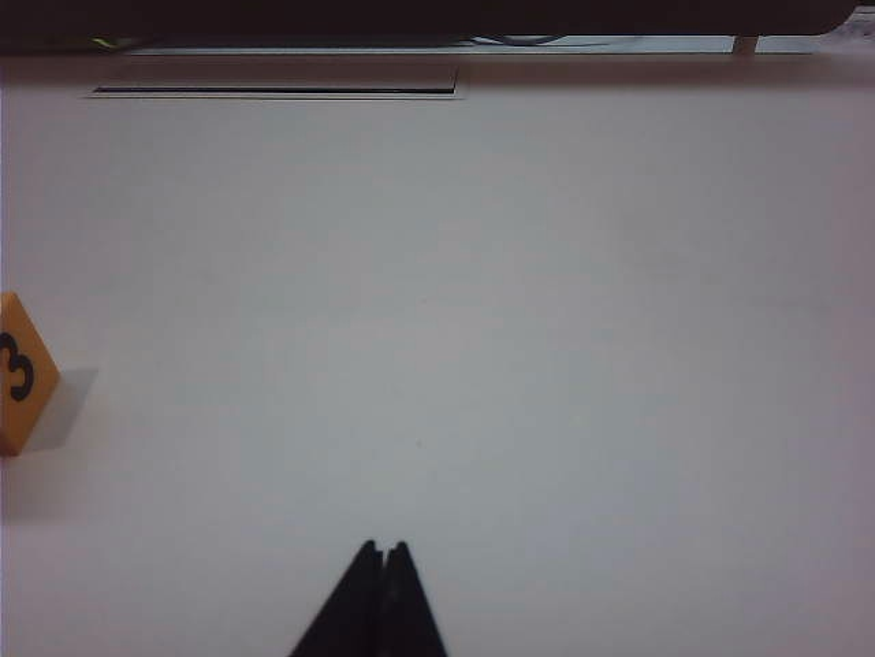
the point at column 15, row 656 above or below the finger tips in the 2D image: Below.
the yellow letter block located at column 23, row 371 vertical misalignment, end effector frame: 7.3 cm down.
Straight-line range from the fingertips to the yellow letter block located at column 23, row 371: 24.1 cm.
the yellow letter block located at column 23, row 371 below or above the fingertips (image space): Above.
